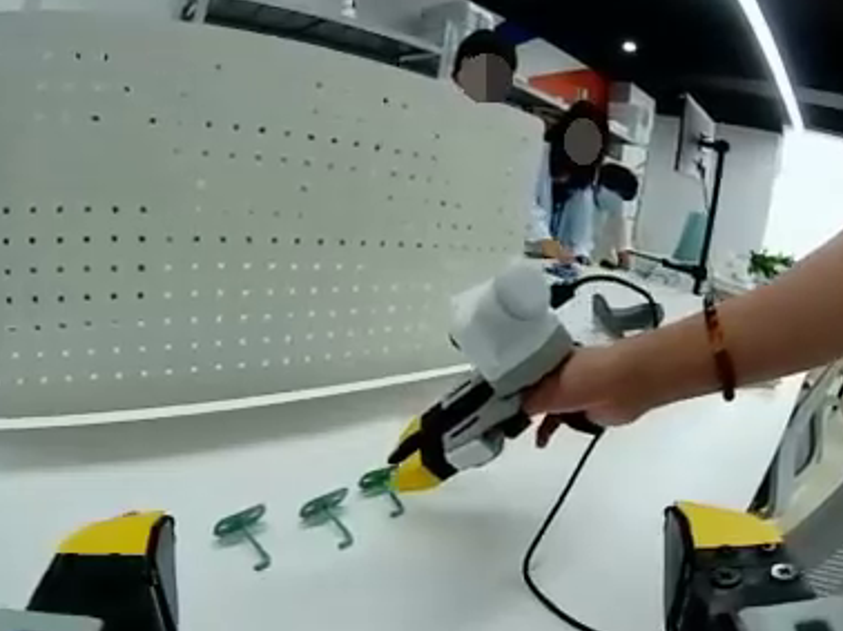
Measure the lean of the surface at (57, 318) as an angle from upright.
0°
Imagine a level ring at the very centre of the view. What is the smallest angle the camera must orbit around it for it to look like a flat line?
17°
